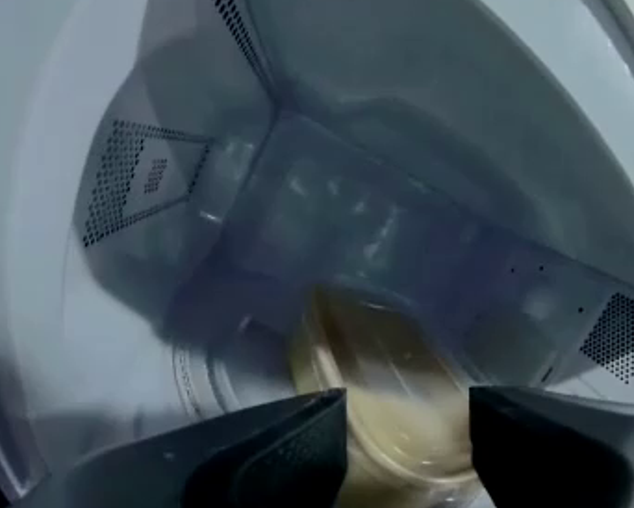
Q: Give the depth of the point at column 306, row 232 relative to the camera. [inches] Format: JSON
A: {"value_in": 12.4}
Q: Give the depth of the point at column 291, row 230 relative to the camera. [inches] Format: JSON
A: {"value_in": 12.4}
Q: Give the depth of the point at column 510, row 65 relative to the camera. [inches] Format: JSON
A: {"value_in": 1.7}
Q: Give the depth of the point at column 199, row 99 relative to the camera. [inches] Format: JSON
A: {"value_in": 5.3}
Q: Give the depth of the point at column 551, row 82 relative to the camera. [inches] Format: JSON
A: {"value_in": 1.5}
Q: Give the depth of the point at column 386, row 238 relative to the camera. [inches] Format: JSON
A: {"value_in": 12.6}
